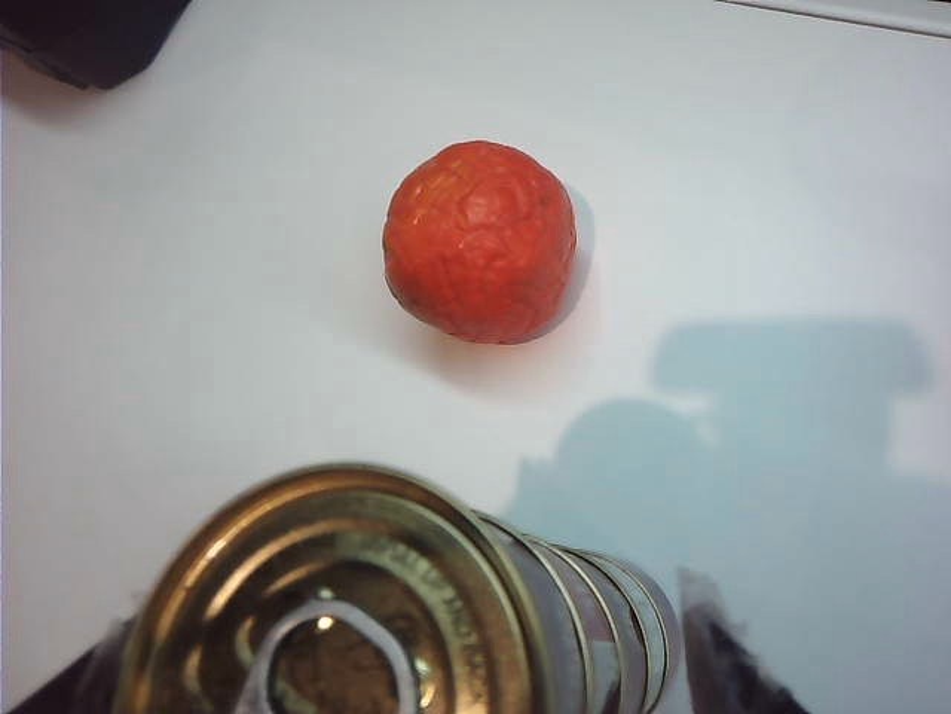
Compared to 11cm, is the round orange-red fruit at pixel [479, 241] wider?
=> No.
How far does the round orange-red fruit at pixel [479, 241] lie from the point of view of this shot?
=> 22.4cm.
